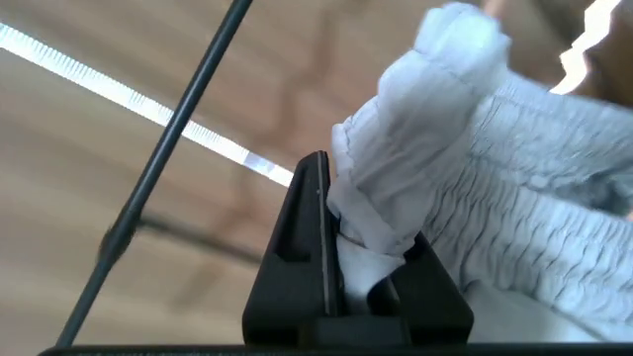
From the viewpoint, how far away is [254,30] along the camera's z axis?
714 mm

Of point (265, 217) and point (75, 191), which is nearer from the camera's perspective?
point (75, 191)

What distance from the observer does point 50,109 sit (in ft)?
1.94

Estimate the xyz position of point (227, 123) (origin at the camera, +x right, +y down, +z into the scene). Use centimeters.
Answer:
(-18.6, -12.0, 72.0)

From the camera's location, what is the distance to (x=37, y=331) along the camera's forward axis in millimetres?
682

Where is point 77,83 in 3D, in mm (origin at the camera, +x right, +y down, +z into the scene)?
(-433, -173, 596)

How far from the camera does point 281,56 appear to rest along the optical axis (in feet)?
2.47

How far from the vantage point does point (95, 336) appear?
738 millimetres

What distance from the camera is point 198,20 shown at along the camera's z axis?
0.66 metres

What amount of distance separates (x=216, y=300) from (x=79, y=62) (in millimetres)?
608

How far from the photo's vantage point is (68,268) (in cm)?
66.6

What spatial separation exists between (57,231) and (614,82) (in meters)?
1.62

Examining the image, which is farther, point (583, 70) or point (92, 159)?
point (583, 70)

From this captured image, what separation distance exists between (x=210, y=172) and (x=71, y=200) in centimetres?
27.0

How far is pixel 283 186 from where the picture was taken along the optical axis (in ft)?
2.67

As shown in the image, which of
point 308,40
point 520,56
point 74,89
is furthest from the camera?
point 520,56

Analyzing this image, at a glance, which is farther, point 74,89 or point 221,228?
point 221,228

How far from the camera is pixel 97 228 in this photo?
0.67 metres

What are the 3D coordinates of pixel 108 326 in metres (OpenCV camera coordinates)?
(-0.472, 0.348, 0.746)

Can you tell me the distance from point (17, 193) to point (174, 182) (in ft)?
0.90

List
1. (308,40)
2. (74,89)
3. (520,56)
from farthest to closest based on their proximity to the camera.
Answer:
(520,56), (308,40), (74,89)

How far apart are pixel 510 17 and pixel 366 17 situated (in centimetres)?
50.1

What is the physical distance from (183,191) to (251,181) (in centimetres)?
15.7
